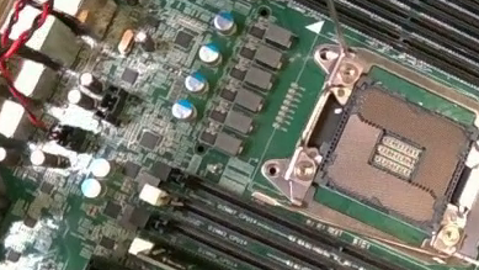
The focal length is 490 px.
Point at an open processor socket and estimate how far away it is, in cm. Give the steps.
Position in the image: (394, 146)
Edges: (370, 206), (428, 76)
Span in the image = √((428 - 370)² + (206 - 76)²) = 142 px
Physical span ≈ 6.4 cm
Depth = focal length · physical span / span in the image = 490 · 6.4 / 142 = 22.1 cm
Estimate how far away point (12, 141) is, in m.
0.20
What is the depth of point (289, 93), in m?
0.21
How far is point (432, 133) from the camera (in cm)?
21.7
